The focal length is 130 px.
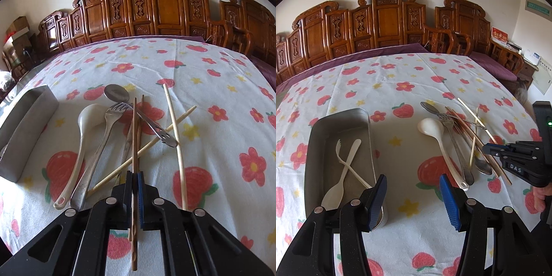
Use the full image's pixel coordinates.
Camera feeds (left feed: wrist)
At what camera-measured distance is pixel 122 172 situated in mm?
146

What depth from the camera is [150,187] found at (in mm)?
98

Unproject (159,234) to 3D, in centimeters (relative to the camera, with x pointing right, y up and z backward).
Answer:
(2.2, -9.6, -10.3)

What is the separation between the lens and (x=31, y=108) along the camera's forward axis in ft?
0.57

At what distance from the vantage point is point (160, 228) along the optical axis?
6.5 centimetres

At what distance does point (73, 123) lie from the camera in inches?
8.03

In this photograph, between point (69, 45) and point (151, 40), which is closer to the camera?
point (151, 40)

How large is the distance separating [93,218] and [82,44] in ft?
5.24

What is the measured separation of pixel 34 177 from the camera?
156 millimetres

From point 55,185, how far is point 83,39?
151.5 centimetres

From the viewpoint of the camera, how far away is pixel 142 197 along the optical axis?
0.08m

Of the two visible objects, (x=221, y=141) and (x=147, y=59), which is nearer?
(x=221, y=141)

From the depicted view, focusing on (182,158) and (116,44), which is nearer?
(182,158)

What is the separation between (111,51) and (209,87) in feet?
1.19

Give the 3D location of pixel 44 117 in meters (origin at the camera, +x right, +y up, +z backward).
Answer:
(-0.185, 0.043, -0.211)

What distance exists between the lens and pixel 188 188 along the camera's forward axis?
0.13m

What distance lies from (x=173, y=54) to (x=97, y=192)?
38.1cm

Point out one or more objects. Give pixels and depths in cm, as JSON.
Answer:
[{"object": "metal spoon", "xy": [116, 93], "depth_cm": 21.5}, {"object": "brown chopstick", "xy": [134, 132], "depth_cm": 15.5}, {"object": "metal fork", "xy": [101, 144], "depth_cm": 16.6}]
